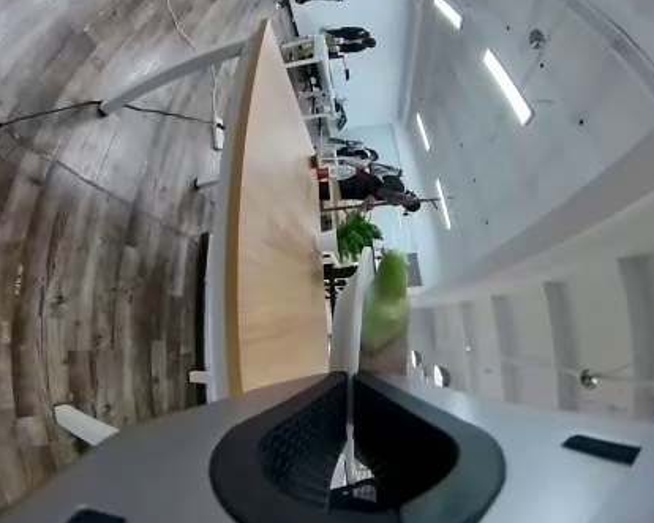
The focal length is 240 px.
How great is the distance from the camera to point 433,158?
5639 millimetres

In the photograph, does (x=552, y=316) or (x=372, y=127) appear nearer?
(x=552, y=316)

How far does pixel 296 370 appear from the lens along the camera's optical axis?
0.56 m

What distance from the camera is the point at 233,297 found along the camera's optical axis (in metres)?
0.34

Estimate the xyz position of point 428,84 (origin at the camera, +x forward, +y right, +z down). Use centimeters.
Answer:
(490.6, 251.5, -454.1)

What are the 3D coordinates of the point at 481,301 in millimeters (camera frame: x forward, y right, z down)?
(4418, 3243, 852)

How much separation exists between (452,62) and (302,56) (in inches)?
130.25

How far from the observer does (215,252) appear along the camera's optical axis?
366 millimetres

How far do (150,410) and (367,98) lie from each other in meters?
7.09

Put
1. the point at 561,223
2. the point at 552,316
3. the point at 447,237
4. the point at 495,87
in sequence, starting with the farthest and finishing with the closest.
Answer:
the point at 447,237, the point at 495,87, the point at 552,316, the point at 561,223

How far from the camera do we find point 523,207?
292.1cm

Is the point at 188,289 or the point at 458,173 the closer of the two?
the point at 188,289

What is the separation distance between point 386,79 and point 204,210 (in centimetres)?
604.3

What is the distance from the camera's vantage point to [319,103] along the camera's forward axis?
18.154 feet

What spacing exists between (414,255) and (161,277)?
16.968 feet

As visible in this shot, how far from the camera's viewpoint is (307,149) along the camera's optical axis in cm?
99.0

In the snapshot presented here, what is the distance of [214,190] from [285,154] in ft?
3.20

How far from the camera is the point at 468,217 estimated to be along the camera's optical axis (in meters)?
4.88

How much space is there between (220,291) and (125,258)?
767 mm

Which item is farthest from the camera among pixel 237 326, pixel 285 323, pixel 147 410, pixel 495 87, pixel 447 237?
pixel 447 237

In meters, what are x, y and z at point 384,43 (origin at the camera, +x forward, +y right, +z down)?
(4.120, 1.192, -4.907)

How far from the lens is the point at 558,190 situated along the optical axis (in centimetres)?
213.7

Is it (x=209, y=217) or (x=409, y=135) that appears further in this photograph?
(x=409, y=135)
